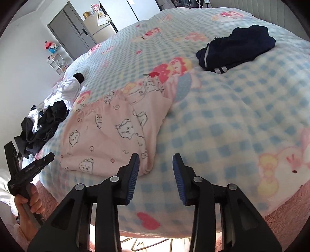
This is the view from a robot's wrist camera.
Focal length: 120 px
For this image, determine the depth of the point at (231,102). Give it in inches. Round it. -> approx. 6in
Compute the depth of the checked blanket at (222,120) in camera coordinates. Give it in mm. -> approx. 136mm
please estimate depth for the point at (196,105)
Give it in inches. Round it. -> approx. 6in
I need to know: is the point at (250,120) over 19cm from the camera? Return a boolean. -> false
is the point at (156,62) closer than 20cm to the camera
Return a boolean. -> false
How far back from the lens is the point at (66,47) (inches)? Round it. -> approx. 75in
